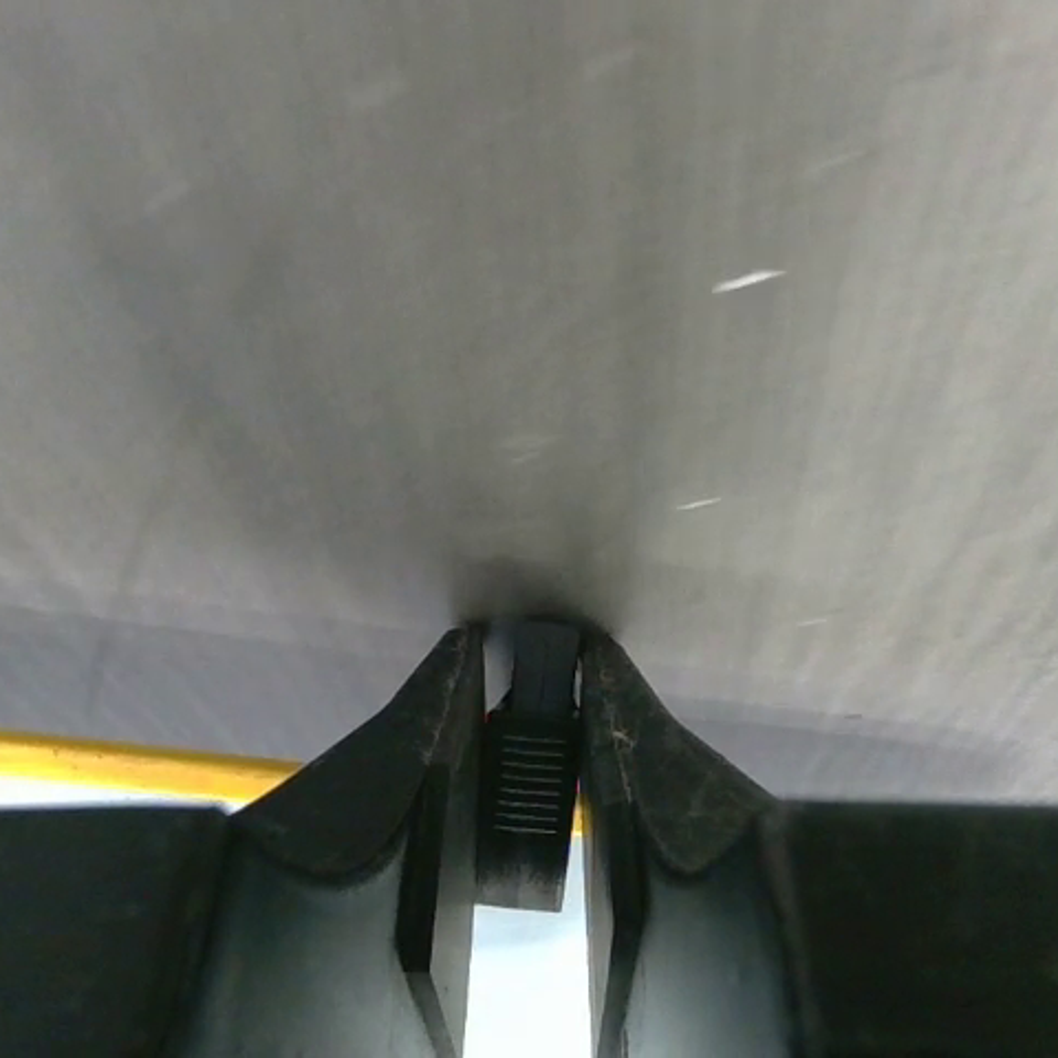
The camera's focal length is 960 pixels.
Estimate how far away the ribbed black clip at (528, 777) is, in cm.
13.2
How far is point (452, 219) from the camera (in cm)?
8.5
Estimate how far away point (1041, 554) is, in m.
0.120
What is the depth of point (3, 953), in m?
0.030
